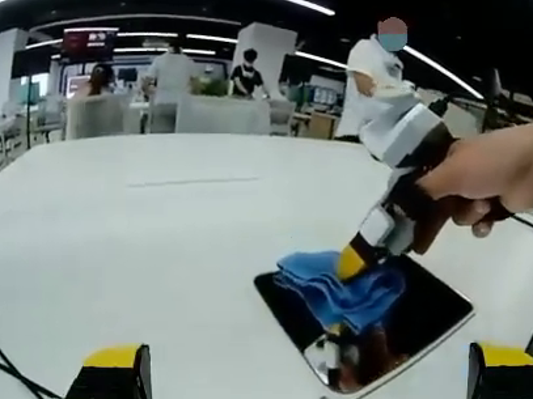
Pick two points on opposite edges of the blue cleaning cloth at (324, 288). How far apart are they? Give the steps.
Real size ≈ 12.6 cm
Endpoints: (277, 276), (391, 305)
Size in the image = √((391 - 277)² + (305 - 276)²) = 118 px
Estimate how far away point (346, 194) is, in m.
0.632
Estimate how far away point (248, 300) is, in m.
0.270
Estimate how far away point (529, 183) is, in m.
0.153
